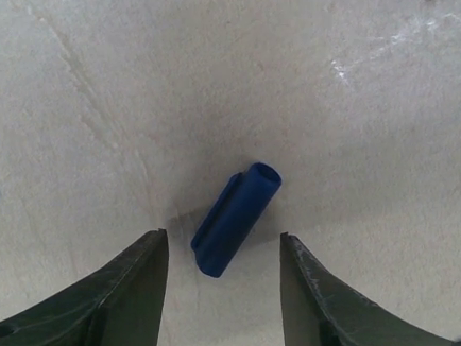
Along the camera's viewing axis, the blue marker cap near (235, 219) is 5.8 in out.
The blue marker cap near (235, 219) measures 0.6 in across.
